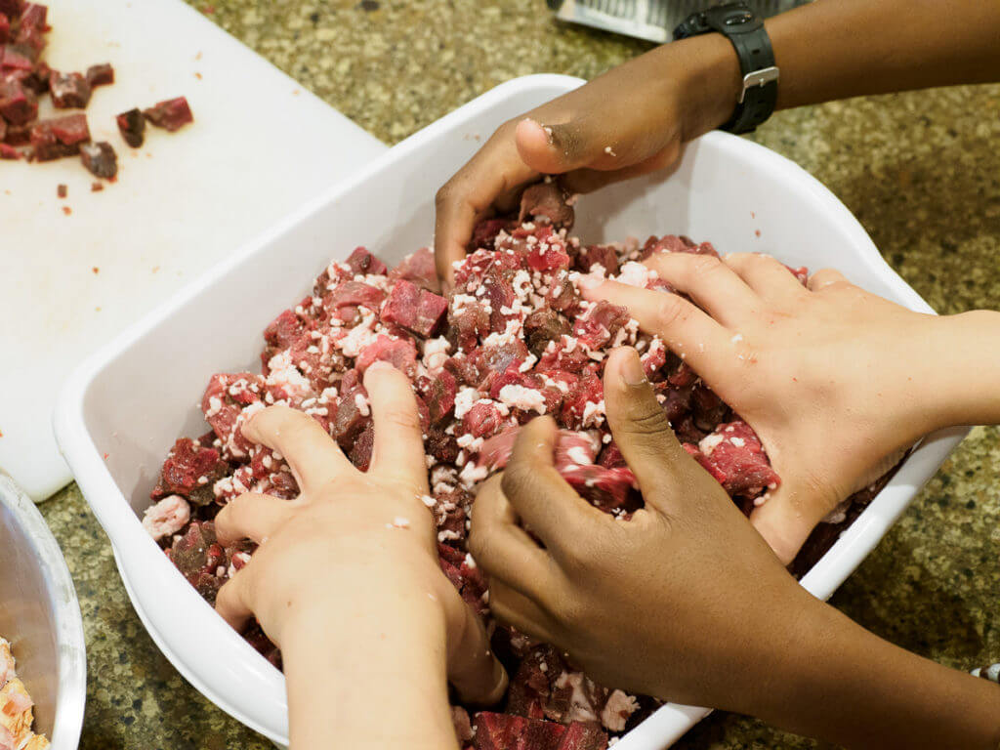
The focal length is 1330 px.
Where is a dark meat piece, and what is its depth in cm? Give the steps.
Position in the image: (414, 308)
Edges: (387, 299), (443, 317)
Size in pixels = √((443 - 387)² + (317 - 299)²) = 59 px
Real size ≈ 2.5 cm
Distance = focal length × real size / size in pixels = 1330 × 2.5 / 59 = 56.4 cm
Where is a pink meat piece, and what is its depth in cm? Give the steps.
Position in the image: (736, 460)
Edges: (708, 436), (772, 488)
Size in pixels = √((772 - 708)² + (488 - 436)²) = 82 px
Real size ≈ 3.2 cm
Distance = focal length × real size / size in pixels = 1330 × 3.2 / 82 = 51.9 cm
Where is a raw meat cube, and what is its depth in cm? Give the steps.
Position in the image: (190, 472)
Edges: (150, 495), (219, 455)
Size in pixels = √((219 - 150)² + (495 - 455)²) = 80 px
Real size ≈ 3.4 cm
Distance = focal length × real size / size in pixels = 1330 × 3.4 / 80 = 56.5 cm
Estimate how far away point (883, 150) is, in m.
0.742
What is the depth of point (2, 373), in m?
0.645
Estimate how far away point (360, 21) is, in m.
0.783
